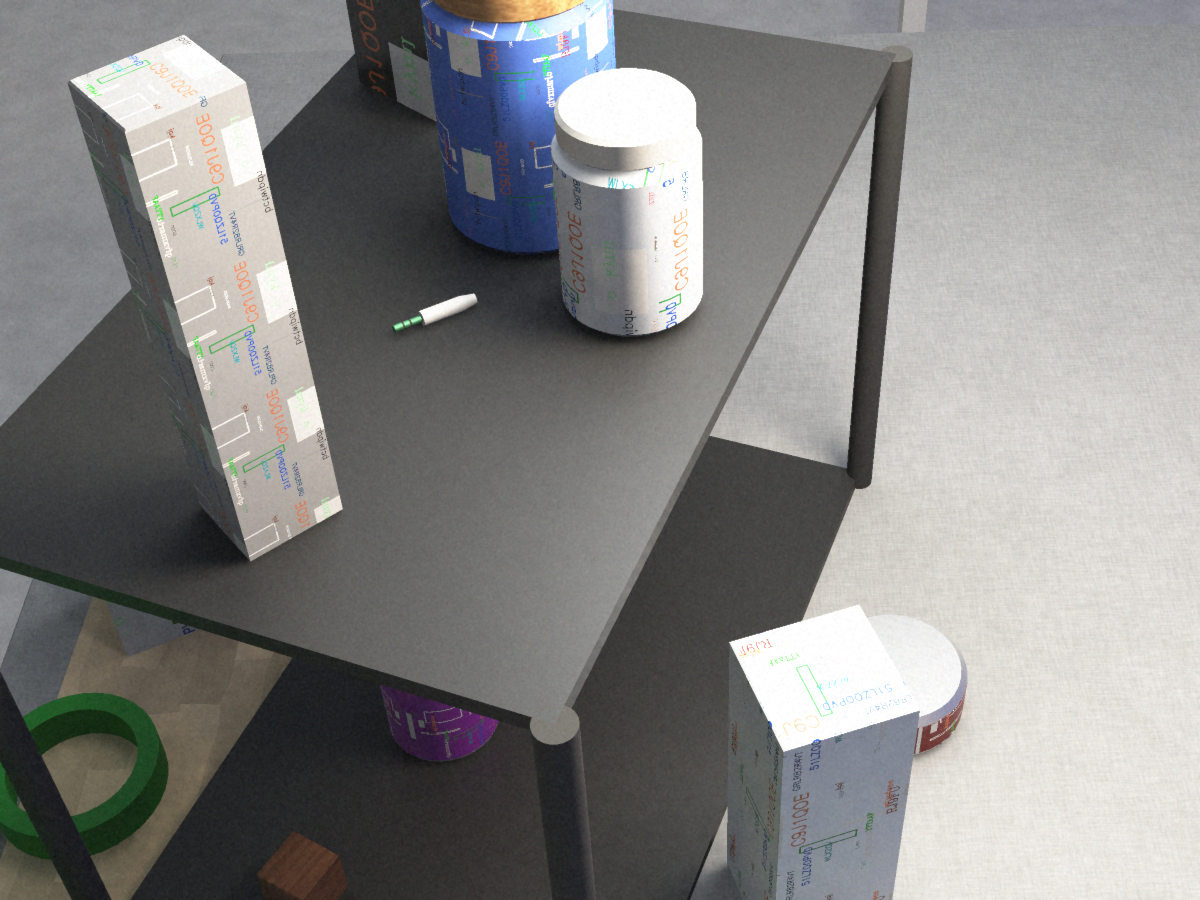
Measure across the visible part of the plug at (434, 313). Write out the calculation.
True span ≈ 4.0 cm
Opposite edges: (393, 329), (475, 298)
Apparent span = √((475 − 393)² + (329 − 298)²) = 88 px
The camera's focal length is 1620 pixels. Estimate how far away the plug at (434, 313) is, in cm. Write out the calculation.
Depth = focal length × true span / apparent span = 1620 × 4.0 / 88 = 73.6 cm
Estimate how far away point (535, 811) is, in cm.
92.2
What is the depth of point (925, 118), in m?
1.427
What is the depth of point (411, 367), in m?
0.714
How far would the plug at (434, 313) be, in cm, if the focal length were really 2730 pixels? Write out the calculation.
Depth = focal length × true span / apparent span = 2730 × 4.0 / 88 = 124.1 cm
